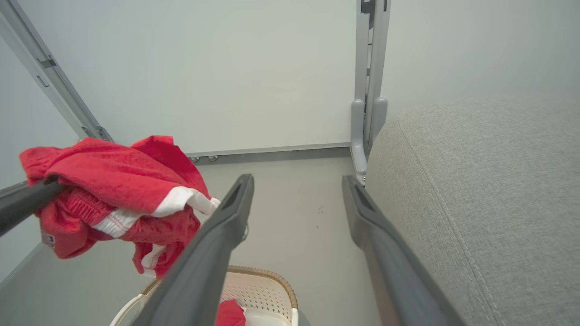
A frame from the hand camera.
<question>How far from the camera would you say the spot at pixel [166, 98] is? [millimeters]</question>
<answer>755 mm</answer>
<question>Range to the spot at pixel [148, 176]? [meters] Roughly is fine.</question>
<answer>0.21 m</answer>
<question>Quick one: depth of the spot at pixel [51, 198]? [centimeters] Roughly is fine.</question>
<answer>17 cm</answer>
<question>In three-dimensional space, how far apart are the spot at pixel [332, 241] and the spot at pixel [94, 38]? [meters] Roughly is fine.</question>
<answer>0.92 m</answer>
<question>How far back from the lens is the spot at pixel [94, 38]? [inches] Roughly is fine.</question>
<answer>25 in</answer>
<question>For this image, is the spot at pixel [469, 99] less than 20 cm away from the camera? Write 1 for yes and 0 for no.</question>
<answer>0</answer>
